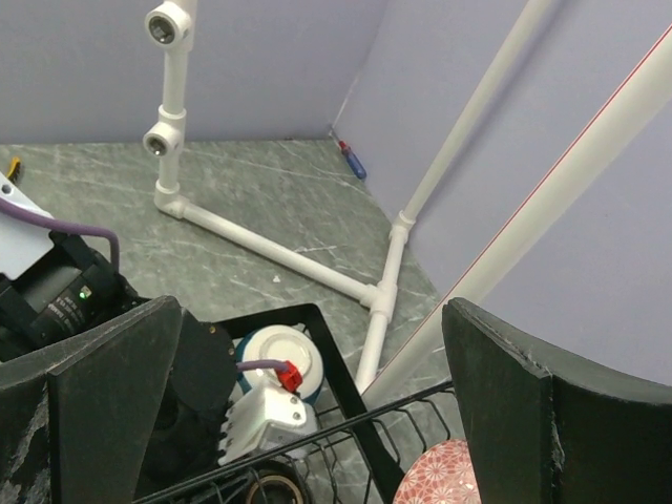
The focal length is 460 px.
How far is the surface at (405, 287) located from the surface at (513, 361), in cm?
approx. 68.4 centimeters
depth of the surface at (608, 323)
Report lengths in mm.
approx. 569 millimeters
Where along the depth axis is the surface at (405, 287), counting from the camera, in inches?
approx. 30.3 inches
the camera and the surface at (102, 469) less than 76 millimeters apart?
no
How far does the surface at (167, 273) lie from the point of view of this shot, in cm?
approx. 62.3 centimeters
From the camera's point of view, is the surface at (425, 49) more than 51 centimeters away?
yes
